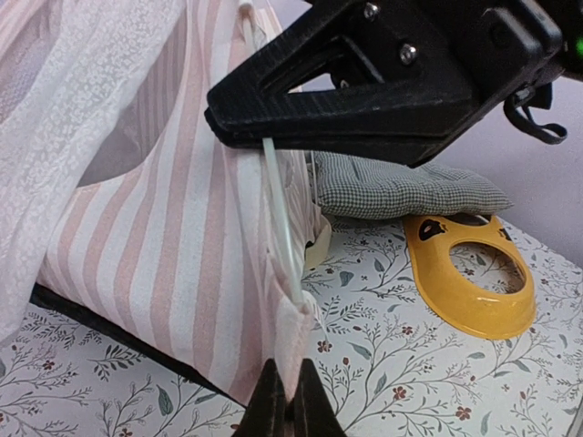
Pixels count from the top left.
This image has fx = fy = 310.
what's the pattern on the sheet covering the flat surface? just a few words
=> flowers and leafy sprigs
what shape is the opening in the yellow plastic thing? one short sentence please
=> it's a rounded, oval-like hole.
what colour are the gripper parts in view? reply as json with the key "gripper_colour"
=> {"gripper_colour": "black"}
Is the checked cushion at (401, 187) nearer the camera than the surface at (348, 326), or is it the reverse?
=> I'd say the surface at (348, 326).
